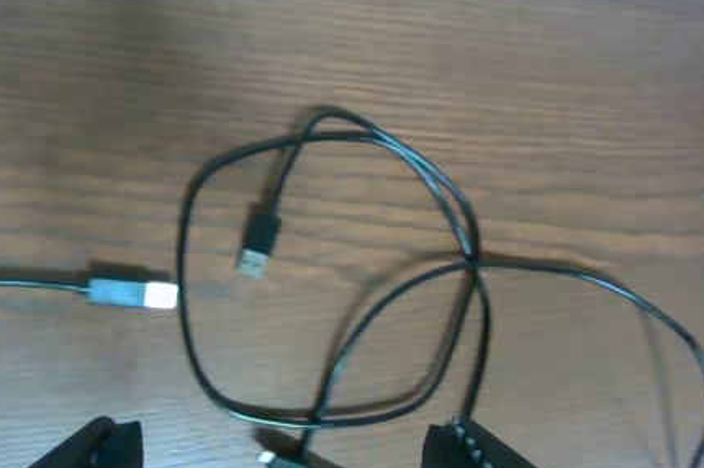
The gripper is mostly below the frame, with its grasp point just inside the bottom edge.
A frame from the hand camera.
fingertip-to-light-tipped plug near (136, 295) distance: 17.3 cm
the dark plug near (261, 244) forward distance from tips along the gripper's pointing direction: 18.0 cm
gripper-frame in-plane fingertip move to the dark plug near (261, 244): left by 1.2 cm; down by 4.1 cm
